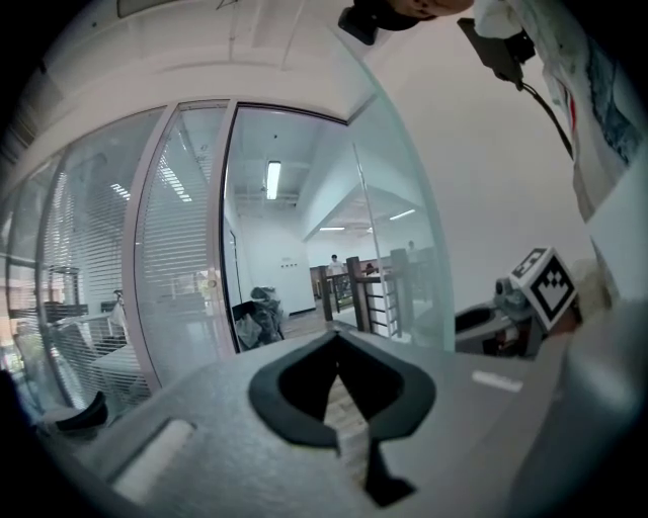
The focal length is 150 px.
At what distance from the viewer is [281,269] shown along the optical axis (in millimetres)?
3868

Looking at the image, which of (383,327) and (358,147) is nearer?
(358,147)

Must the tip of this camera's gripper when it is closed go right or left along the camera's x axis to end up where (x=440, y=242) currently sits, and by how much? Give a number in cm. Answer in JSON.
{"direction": "right", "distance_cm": 59.3}

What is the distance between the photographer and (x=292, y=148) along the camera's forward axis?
252.3 centimetres

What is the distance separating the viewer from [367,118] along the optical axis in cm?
99.5

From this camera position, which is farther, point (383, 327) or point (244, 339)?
point (383, 327)

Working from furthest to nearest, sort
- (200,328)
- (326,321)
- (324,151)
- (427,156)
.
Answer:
(326,321) > (324,151) > (427,156) > (200,328)

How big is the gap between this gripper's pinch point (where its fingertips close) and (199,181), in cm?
82.9

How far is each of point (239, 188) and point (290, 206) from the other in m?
1.479

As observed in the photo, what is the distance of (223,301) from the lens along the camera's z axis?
1.685ft

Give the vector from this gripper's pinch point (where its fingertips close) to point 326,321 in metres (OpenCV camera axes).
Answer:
(-0.079, 1.321, 2.851)

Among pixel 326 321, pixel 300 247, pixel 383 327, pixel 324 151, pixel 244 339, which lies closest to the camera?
pixel 244 339

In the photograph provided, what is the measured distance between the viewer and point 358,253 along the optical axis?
434.5 cm

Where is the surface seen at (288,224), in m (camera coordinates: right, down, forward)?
(-1.175, -0.851, 4.134)

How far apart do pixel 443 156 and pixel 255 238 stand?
13.236ft

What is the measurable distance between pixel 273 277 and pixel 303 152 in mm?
2995

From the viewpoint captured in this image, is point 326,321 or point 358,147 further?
point 326,321

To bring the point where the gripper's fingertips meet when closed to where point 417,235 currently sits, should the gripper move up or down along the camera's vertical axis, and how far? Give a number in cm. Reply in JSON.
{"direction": "up", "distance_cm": 16.6}

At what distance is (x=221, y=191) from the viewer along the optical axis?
57.3 cm

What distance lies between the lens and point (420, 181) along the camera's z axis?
0.758 m

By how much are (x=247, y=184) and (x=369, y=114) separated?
124.79 inches

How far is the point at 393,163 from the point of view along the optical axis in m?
0.893

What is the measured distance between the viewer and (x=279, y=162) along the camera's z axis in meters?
2.072

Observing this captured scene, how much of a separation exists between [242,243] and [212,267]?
3566 millimetres

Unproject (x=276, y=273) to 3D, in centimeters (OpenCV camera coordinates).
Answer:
(-137.5, 50.3, 379.9)

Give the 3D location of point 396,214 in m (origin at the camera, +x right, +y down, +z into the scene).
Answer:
(0.436, -0.259, 0.938)

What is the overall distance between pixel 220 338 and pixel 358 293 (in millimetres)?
1647
